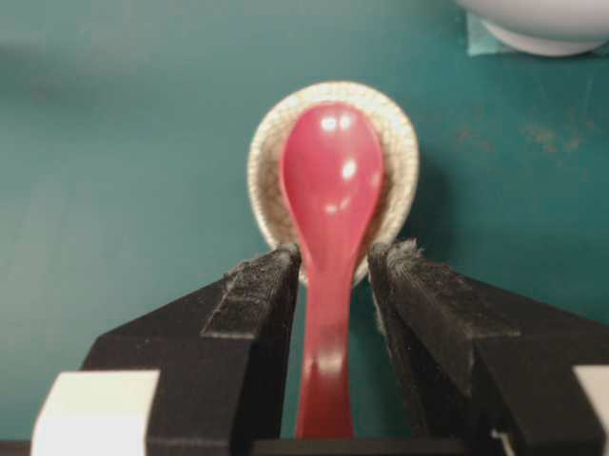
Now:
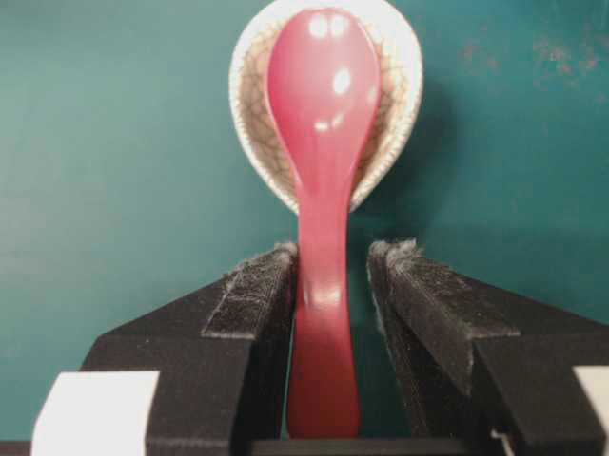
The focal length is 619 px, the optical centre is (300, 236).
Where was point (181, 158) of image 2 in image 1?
[205, 235]
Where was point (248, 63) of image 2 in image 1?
[264, 152]
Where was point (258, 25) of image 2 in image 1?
[273, 118]
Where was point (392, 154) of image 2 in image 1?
[391, 232]
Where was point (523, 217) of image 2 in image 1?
[514, 285]
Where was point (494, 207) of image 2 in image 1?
[487, 277]
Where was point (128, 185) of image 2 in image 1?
[159, 260]
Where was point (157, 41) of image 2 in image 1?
[185, 130]
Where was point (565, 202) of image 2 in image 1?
[553, 272]
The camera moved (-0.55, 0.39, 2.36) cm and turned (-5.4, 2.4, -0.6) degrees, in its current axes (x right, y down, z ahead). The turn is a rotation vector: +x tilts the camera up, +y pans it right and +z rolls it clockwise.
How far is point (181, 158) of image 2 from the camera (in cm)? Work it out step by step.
In image 1: (205, 235)
Lens distortion: small
Corrected for the turn = (205, 235) rotated by (5.4, -2.4, 0.6) degrees = (178, 175)
Shift in y = 175 − 158 = 17 px
Pixels from centre = 175 − 236 = -61 px
Depth = (focal length × move down − pixels from centre × move ahead) / shift = (619 × 0.39 − (-61) × 2.36) / 17 = (241.41 − (-143.96)) / 17 = 385.37 / 17 = 22.7 cm
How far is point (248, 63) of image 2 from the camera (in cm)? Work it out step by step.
In image 1: (264, 152)
Lens distortion: small
Corrected for the turn = (264, 152) rotated by (5.4, -2.4, 0.6) degrees = (238, 91)
Shift in y = 91 − 63 = 28 px
Pixels from centre = 91 − 236 = -145 px
Depth = (focal length × move down − pixels from centre × move ahead) / shift = (619 × 0.39 − (-145) × 2.36) / 28 = (241.41 − (-342.2)) / 28 = 583.61 / 28 = 20.8 cm
